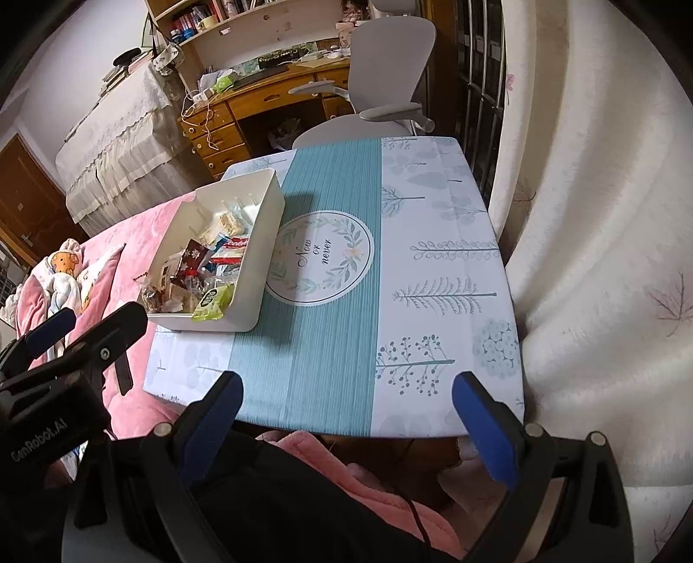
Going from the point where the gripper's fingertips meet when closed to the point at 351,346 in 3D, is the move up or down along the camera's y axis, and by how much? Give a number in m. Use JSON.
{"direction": "down", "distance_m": 0.029}

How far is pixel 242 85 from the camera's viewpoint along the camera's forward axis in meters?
0.973

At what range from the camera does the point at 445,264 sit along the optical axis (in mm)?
389

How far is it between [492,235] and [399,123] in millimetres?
822

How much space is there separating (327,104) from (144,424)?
1.502m

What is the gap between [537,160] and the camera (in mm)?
286

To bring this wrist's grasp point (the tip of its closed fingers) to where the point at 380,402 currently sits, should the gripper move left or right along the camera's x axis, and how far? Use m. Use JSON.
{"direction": "right", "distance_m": 0.040}

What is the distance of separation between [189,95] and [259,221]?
5.067 feet

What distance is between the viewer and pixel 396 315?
0.367 meters

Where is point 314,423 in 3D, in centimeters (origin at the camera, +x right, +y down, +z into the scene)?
(-4.4, 16.4, 32.0)

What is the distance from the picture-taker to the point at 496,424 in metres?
0.072

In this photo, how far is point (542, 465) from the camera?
0.050m

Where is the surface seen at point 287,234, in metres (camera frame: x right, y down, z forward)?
(-0.111, -0.118, 0.477)

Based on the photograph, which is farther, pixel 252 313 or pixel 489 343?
pixel 252 313

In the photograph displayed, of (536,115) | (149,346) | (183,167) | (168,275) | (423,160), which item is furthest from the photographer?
(183,167)

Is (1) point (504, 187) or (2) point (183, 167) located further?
(2) point (183, 167)

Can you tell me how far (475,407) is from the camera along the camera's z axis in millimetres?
88

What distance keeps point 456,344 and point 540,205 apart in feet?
0.683

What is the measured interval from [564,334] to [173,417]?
80.4 cm

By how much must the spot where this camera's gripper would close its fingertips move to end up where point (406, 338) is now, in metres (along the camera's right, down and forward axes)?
(0.078, 0.017, 0.220)

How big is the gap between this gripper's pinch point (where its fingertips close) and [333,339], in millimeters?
240

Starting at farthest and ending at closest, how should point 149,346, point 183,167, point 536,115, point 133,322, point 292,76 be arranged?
1. point 183,167
2. point 292,76
3. point 149,346
4. point 536,115
5. point 133,322

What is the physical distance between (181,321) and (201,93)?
1.530 metres

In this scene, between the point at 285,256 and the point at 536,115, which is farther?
the point at 285,256

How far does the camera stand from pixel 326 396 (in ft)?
1.094

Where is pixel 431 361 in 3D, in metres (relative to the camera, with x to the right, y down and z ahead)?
(0.110, 0.082, 0.329)

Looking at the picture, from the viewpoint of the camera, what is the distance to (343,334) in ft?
1.208
